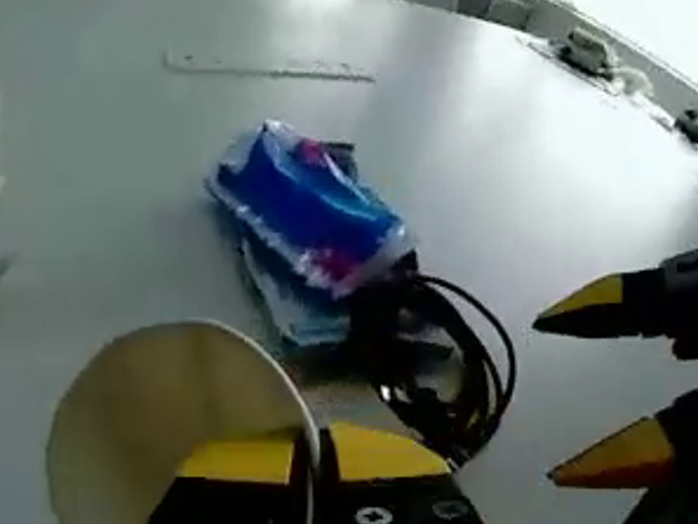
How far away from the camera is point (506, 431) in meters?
0.28

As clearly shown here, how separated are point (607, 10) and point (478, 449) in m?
2.74

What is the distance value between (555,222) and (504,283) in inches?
6.57

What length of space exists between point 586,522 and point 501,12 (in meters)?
2.63

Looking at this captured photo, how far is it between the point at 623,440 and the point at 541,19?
9.271ft

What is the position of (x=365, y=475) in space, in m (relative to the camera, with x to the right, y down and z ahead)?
(0.004, 0.042, 0.092)

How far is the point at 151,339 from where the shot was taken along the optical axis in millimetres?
110

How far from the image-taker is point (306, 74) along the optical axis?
1.946 ft

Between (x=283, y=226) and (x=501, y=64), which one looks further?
(x=501, y=64)

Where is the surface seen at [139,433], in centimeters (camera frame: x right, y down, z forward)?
(-4.8, 4.2, 10.5)

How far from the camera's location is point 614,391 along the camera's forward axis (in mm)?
332

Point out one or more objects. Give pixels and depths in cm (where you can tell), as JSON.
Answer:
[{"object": "paper cup", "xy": [165, 414], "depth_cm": 10.6}, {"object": "flat white strip", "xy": [266, 69], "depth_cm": 56.5}, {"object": "blue plastic packet", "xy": [306, 215], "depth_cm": 32.1}, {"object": "coiled black cable", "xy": [457, 355]}]

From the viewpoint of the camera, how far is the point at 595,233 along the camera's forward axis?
52.4 cm

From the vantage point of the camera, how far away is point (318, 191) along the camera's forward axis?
327mm

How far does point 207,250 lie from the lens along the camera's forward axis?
31.1cm

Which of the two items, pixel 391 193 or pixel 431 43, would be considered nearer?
pixel 391 193

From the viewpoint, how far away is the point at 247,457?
9.5 cm

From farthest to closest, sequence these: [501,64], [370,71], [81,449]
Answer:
[501,64], [370,71], [81,449]
